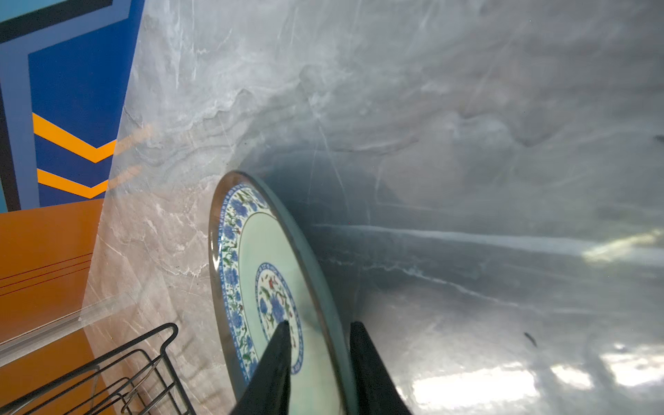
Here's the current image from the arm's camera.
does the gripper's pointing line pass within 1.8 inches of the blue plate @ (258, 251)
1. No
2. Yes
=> 2. Yes
